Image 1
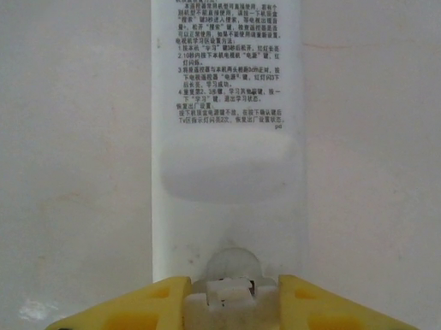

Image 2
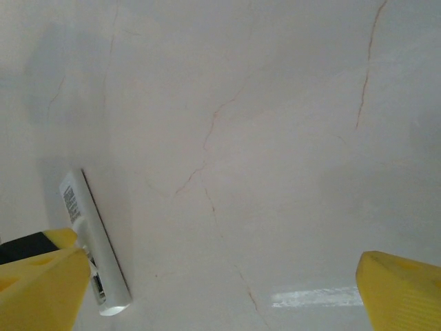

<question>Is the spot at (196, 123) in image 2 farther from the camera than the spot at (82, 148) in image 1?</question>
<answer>Yep.</answer>
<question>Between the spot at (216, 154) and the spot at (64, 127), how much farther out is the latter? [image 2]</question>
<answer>About 162 mm.</answer>
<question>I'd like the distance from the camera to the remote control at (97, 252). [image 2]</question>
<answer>About 315 mm.</answer>
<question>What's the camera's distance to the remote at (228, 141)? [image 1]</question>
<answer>About 100 mm.</answer>
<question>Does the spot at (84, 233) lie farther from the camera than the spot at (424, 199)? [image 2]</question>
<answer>Yep.</answer>
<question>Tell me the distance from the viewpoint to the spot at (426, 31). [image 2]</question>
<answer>About 130 mm.</answer>
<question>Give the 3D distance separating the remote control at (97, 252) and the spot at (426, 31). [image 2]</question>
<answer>About 348 mm.</answer>
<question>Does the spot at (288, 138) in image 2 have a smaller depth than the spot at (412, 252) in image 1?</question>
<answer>Nope.</answer>
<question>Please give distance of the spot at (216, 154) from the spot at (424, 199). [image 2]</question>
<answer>About 135 mm.</answer>
